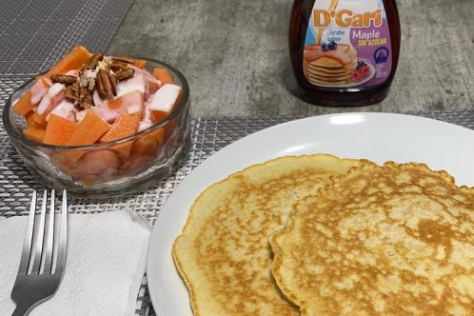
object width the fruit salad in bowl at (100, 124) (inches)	4.4
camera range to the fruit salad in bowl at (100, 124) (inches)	17.7
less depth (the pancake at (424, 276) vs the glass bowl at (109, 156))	pancake
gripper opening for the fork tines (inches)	0.9
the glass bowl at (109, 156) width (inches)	4.0
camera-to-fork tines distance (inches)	16.4
